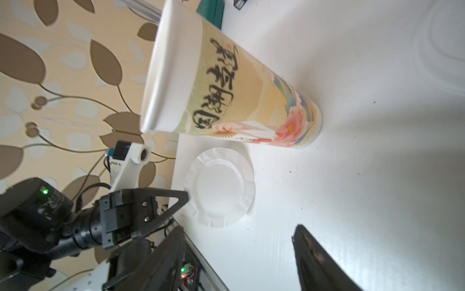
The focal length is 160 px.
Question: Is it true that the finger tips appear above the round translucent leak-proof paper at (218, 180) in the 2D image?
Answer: No

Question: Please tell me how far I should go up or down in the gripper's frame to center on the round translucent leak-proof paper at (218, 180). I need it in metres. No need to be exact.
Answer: Down by 0.12 m

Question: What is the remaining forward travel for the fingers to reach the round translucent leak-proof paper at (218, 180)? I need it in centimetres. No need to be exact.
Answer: Around 20 cm

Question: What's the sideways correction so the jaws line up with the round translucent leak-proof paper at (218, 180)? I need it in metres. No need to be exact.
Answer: Left by 0.03 m

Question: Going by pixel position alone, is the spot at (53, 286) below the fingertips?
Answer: Yes

